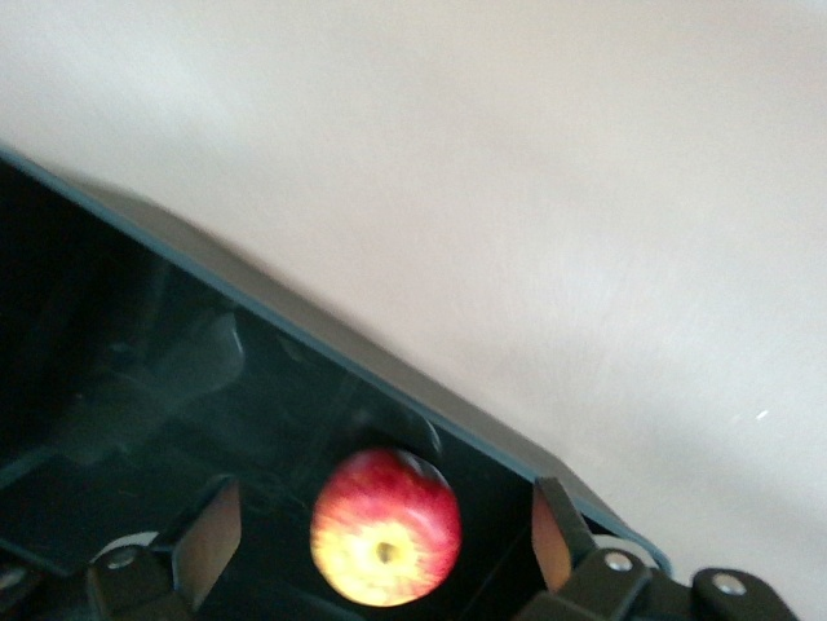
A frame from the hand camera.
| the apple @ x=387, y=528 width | 7.5 cm. |
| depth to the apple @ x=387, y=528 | 23.5 cm. |
